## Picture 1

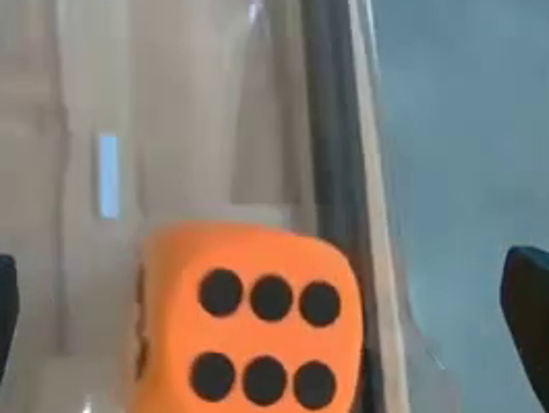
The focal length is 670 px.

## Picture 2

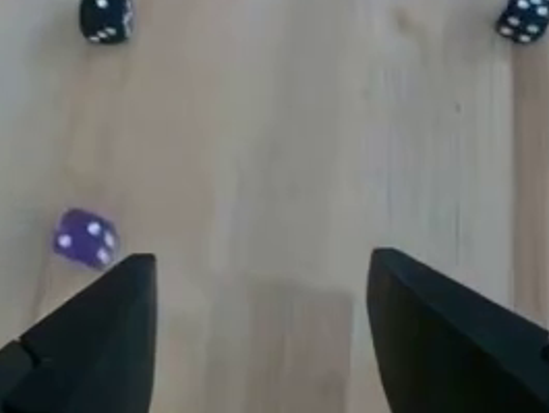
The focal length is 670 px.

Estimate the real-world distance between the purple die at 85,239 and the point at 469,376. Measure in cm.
12.4 cm
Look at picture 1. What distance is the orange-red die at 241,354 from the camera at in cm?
24.0 cm
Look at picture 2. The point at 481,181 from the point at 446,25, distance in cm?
5.2 cm
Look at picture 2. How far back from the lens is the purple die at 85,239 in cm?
18.1 cm
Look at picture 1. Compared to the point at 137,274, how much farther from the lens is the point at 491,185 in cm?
111.9 cm
